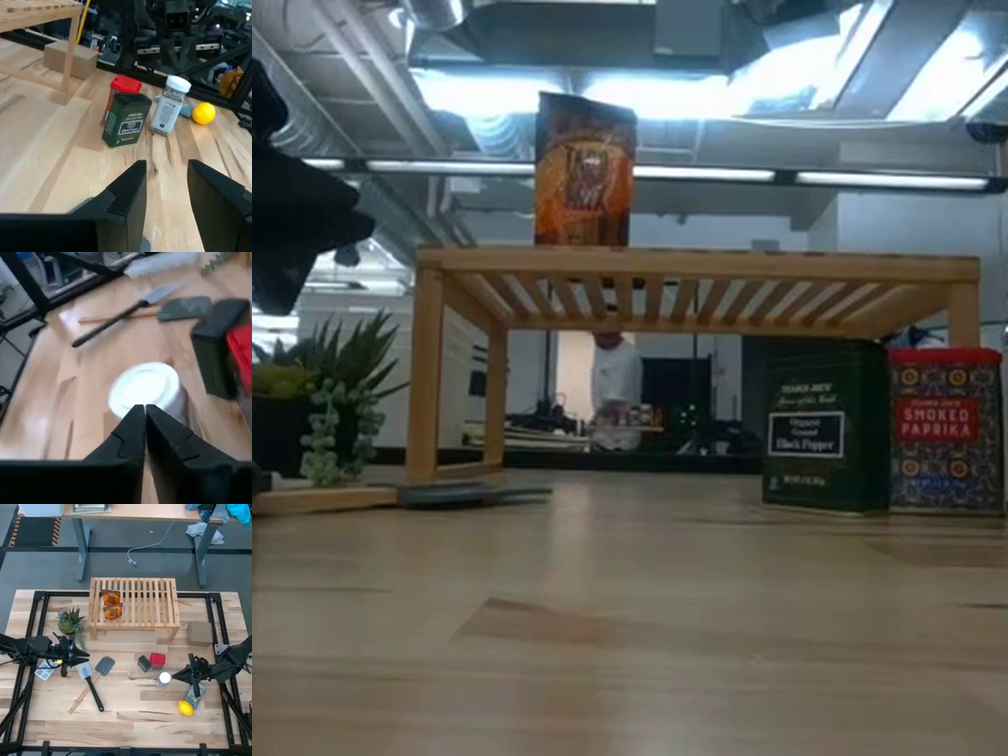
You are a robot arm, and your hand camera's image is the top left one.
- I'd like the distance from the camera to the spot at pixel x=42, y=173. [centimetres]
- The camera is 29.0 centimeters from the spot at pixel x=42, y=173.
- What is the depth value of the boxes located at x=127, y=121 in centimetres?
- Looks like 34.9 centimeters.
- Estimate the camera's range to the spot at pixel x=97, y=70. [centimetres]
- 66.3 centimeters or so.
